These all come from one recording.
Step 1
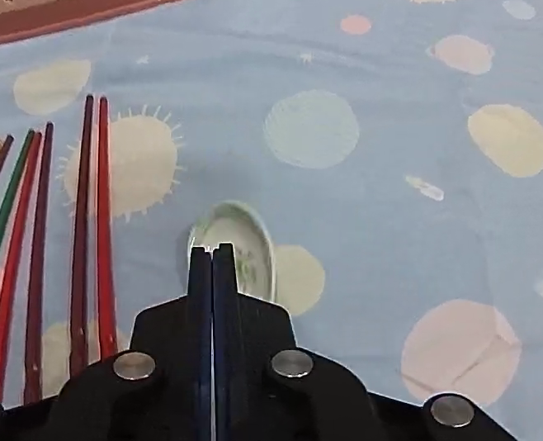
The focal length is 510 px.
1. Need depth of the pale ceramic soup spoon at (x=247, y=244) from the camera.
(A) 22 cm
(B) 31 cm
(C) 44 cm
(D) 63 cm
A
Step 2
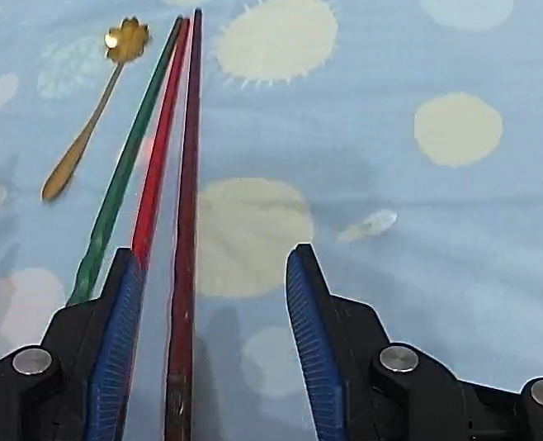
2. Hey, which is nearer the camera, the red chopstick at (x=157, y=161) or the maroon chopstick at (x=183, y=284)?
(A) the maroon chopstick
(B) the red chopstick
A
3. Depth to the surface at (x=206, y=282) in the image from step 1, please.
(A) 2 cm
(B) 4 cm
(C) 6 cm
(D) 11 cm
D
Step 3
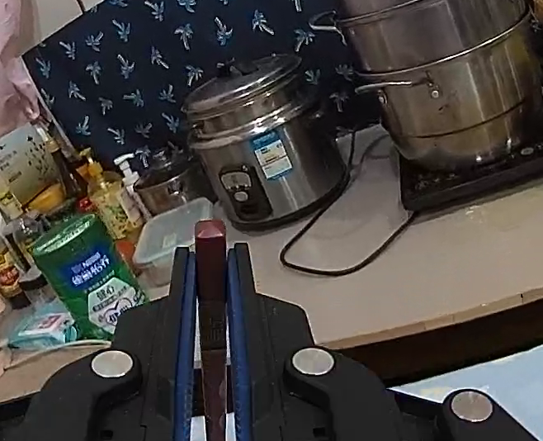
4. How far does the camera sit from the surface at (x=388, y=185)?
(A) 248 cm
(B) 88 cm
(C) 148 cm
B
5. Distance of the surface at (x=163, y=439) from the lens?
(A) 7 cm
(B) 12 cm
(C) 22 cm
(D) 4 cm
A
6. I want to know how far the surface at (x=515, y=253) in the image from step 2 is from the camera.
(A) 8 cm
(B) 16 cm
B
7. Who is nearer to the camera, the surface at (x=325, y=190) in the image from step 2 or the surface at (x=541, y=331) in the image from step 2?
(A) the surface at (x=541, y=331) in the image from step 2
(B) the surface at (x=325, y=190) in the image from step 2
A
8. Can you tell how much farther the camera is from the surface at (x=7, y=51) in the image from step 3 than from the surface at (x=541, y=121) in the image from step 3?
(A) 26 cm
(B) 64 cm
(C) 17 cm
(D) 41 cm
D
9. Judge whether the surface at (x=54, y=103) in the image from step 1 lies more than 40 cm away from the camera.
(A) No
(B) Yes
A
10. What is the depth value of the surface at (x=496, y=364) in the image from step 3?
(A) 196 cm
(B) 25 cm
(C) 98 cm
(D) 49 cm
D
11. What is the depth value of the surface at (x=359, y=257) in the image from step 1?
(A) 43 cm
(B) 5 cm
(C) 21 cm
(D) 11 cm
C
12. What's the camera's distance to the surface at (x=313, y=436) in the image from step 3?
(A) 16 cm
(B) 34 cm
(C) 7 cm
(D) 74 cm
C
